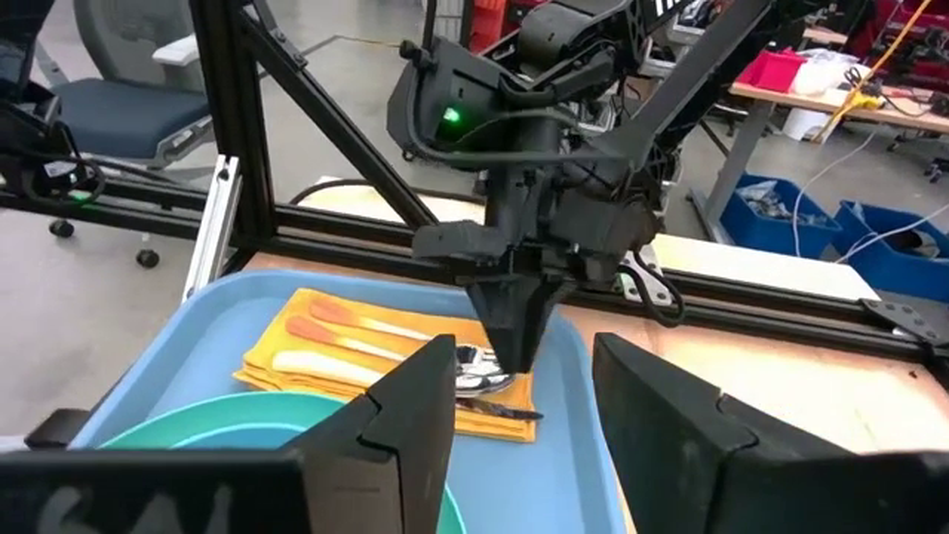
From this vantage point, how far off is the utensil at (478, 370)? No need to be exact.
Answer:
~40 cm.
What's the sideways correction so the jaws line up with the utensil at (478, 370)? No need to be exact.
Answer:
1 cm left.
